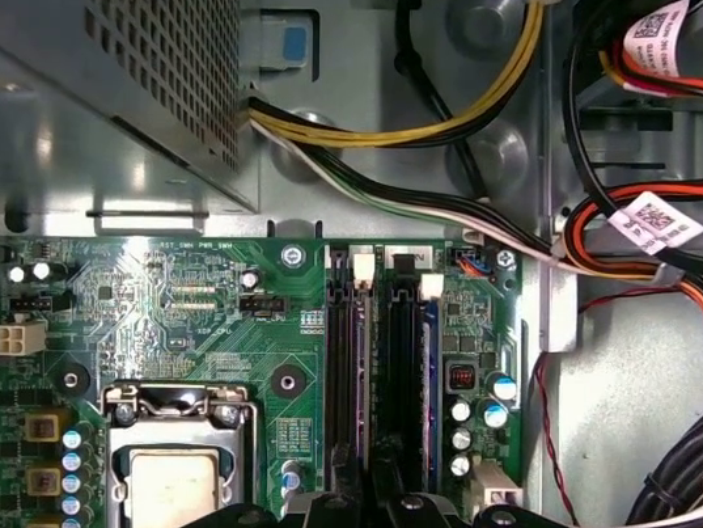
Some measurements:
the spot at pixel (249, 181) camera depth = 16.4 cm
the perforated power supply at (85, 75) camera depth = 5.5 cm
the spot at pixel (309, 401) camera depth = 17.7 cm
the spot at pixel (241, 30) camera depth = 15.1 cm
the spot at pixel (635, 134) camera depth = 18.6 cm
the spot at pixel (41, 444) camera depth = 17.3 cm
